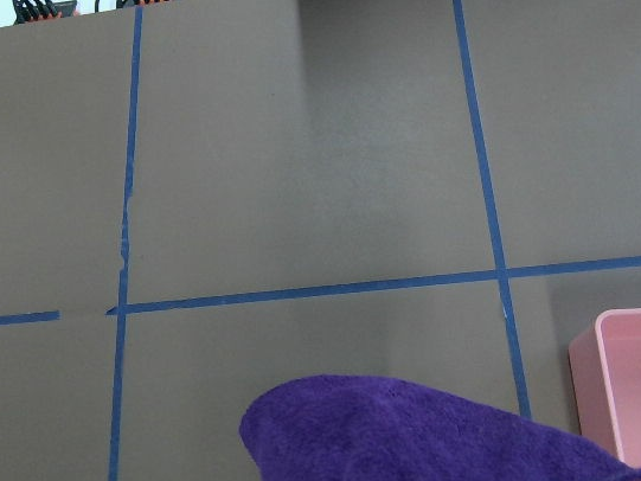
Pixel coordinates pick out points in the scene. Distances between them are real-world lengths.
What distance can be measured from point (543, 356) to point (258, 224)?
321 millimetres

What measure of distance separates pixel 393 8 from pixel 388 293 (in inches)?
14.00

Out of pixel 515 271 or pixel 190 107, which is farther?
pixel 190 107

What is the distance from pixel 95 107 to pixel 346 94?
1.028ft

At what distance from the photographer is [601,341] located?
433 mm

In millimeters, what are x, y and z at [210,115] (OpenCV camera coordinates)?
(-132, -150, 658)

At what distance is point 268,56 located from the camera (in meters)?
0.674

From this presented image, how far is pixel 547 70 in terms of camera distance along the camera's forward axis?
624 mm

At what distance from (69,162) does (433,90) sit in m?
0.442

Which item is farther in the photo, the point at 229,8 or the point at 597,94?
the point at 229,8

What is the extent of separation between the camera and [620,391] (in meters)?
0.511

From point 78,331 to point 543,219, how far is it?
510 mm

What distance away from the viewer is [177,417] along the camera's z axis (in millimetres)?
555

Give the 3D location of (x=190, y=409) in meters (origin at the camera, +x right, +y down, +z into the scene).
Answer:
(-0.133, 0.172, 0.556)

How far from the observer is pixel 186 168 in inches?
25.16

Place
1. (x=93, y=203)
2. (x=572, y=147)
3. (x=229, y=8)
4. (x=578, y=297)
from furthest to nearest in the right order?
(x=229, y=8) > (x=93, y=203) > (x=572, y=147) > (x=578, y=297)

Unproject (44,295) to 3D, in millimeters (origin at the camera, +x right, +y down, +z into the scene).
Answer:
(-310, 62, 612)

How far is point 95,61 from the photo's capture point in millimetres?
703

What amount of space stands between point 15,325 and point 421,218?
1.517 feet

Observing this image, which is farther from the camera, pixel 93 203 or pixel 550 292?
pixel 93 203

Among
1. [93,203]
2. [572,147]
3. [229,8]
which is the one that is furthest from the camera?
[229,8]

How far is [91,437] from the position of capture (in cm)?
55.9

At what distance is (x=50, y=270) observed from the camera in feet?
2.034
